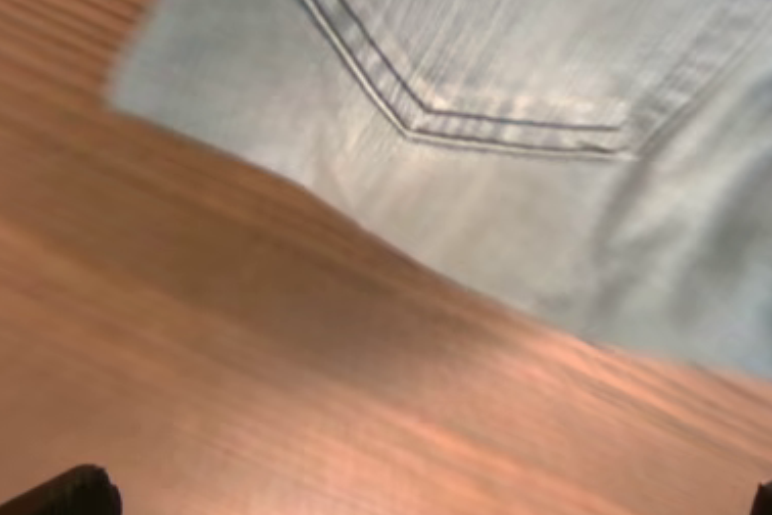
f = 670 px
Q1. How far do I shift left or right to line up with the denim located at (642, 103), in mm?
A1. right 56

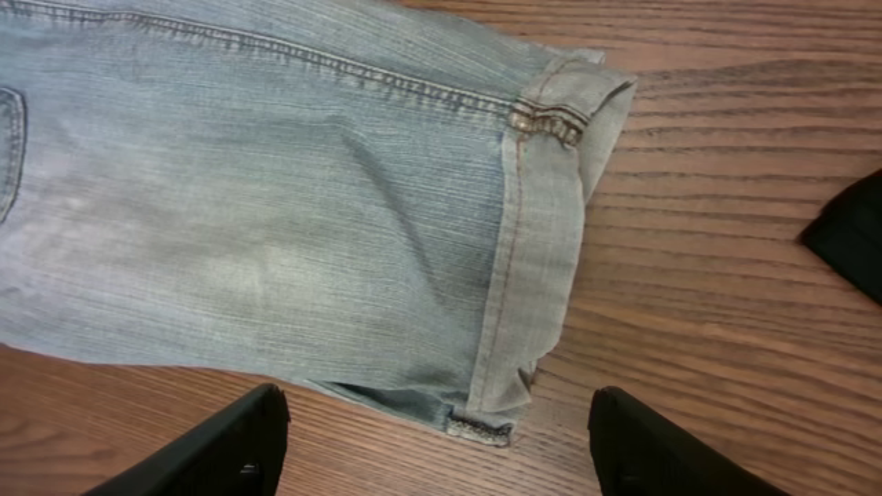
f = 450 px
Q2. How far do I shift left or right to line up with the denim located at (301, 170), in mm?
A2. left 74

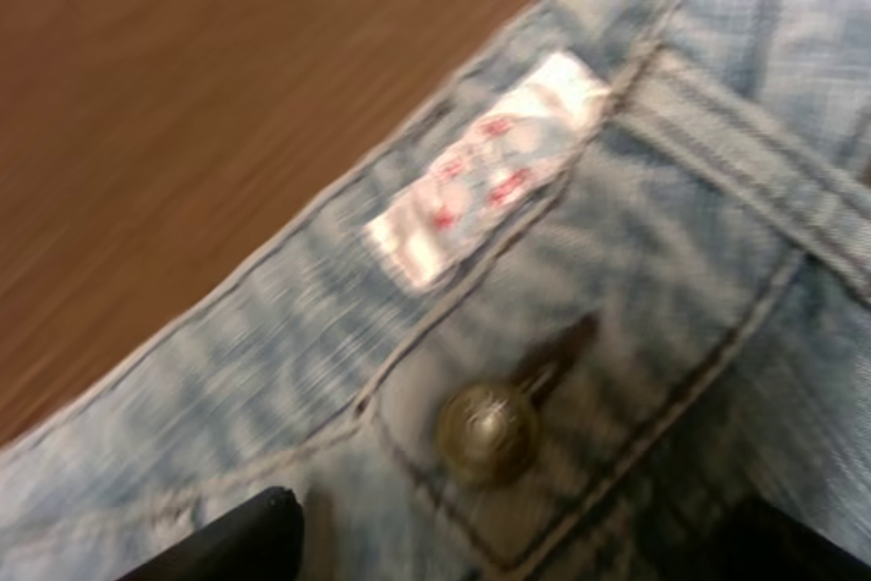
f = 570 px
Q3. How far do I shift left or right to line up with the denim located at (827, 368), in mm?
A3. right 54

